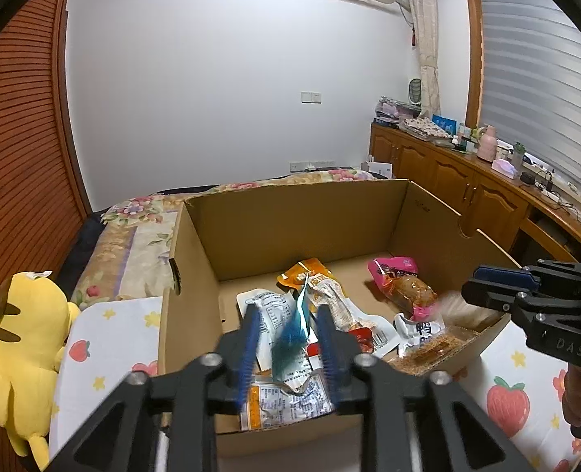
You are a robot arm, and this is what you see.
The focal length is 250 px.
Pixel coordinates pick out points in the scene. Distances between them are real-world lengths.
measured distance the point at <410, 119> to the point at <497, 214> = 106.7 cm.
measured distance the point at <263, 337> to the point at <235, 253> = 11.4 cm.
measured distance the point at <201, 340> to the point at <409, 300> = 23.4 cm.
